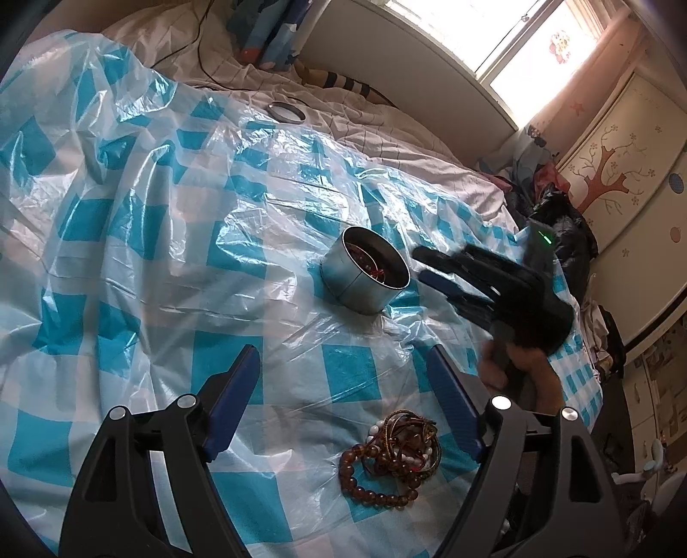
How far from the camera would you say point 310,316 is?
0.244 metres

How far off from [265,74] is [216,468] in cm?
83.5

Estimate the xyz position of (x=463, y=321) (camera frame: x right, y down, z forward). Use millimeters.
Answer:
(185, 64, 365)

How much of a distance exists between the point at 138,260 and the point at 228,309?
93 millimetres

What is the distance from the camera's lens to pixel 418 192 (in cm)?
59.0

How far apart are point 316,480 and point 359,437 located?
0.057 m

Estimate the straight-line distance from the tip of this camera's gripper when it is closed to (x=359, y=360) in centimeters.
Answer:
12.3

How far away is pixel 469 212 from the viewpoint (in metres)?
0.687

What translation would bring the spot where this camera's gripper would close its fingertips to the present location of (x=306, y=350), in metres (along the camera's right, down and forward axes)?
(-0.030, 0.026, 0.090)

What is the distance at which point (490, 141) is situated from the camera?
1.115m

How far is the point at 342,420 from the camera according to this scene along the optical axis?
0.657 feet

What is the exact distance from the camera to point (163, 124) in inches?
11.04

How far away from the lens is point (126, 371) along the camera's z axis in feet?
0.440

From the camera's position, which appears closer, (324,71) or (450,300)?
(450,300)

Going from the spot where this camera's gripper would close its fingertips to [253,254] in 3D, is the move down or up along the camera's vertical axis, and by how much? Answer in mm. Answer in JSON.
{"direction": "up", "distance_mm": 58}

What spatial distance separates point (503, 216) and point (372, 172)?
0.664 m

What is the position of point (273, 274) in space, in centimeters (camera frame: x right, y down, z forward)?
(-6.3, -0.5, 24.2)

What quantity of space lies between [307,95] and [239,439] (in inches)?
31.60

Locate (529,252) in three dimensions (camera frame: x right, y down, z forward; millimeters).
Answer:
(179, -25, 204)

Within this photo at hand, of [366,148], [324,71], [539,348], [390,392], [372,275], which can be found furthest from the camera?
[324,71]

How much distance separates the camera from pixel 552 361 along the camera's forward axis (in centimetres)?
47.3

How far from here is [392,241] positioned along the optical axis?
41.0cm

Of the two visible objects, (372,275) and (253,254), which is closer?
(253,254)

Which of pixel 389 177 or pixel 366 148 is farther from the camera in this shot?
pixel 366 148

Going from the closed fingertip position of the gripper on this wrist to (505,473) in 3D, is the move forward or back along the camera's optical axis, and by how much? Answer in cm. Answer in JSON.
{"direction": "back", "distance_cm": 8.8}

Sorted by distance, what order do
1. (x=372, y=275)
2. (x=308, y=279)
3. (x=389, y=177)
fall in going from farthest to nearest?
(x=389, y=177), (x=372, y=275), (x=308, y=279)

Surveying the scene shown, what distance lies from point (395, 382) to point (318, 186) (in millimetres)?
308
